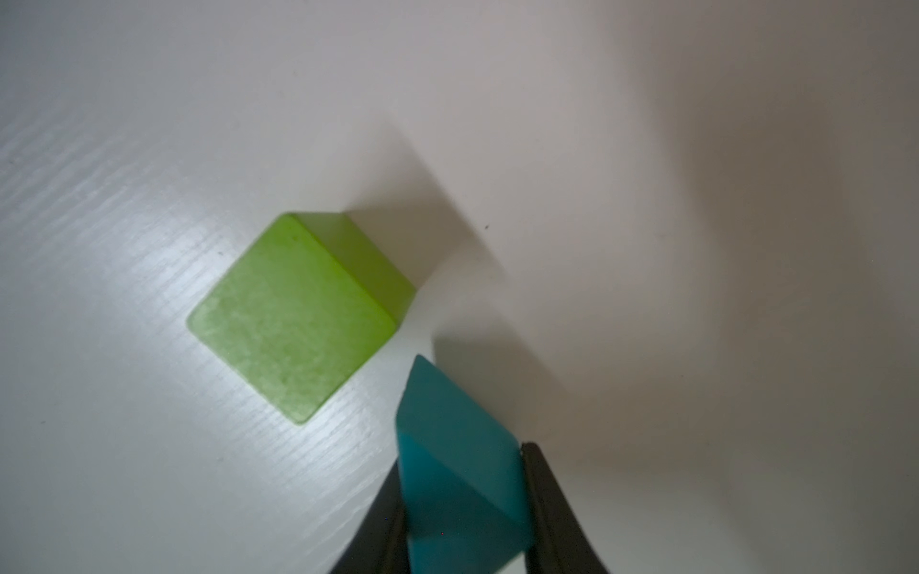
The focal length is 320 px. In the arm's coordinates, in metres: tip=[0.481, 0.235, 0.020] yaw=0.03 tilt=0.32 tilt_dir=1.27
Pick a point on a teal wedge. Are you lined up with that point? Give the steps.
Teal wedge: at (457, 447)
Where the gripper would land: (464, 466)
Gap right in the picture ≈ -0.003 m
Gap up in the picture ≈ 0.020 m
Picture right, in the arm's axes = (cos(yaw), sin(yaw)) = (cos(0.03), sin(0.03)) = (1.000, 0.030)
Picture up, in the arm's axes = (-sin(yaw), cos(yaw)) = (-0.030, 1.000)
Move = gap right · picture right + gap up · picture up = -0.003 · (1.000, 0.030) + 0.020 · (-0.030, 1.000) = (-0.004, 0.020) m
Goal = tip + move = (0.481, 0.235) + (-0.004, 0.020) = (0.477, 0.255) m
Length of the move = √((-0.004)² + 0.020²) = 0.02040 m
Lined up (within 0.02 m)? 0.02040 ≥ 0.02, so no
